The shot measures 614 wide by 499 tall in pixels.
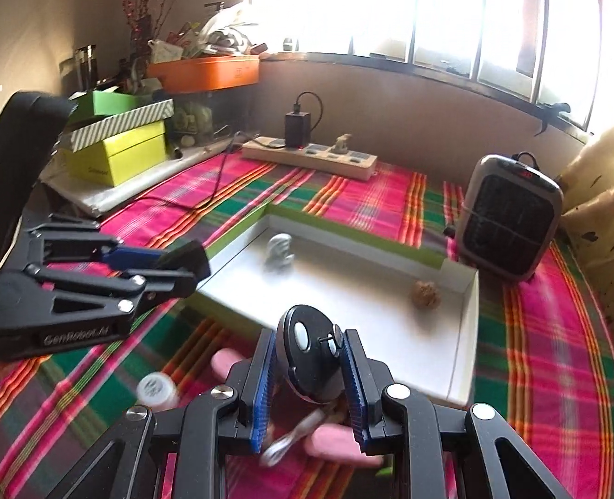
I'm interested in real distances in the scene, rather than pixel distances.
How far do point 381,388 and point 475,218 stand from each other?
0.278 metres

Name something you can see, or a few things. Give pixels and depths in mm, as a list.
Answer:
- white cap (155, 389): 157 mm
- round black-and-white disc (308, 354): 100 mm
- box (466, 340): 201 mm

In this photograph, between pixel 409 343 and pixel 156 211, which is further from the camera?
pixel 156 211

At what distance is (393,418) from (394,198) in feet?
1.331

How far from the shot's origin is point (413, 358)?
20.9 centimetres

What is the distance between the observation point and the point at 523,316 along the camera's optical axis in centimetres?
24.5

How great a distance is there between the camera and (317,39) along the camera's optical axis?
1.835 ft

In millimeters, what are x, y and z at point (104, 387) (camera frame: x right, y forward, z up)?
(-163, 167, -108)

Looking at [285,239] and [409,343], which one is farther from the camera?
[285,239]

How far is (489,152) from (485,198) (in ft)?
1.038

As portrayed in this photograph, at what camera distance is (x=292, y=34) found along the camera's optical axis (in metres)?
0.575

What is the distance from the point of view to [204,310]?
221 millimetres

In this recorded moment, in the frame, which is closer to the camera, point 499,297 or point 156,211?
point 499,297

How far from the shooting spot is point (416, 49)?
0.471 meters

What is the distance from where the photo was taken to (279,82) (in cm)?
63.1

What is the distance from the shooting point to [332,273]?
28.4cm

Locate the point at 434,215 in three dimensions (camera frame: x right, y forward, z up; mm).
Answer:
(193, 402, 53)

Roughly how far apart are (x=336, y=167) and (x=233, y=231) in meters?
0.268
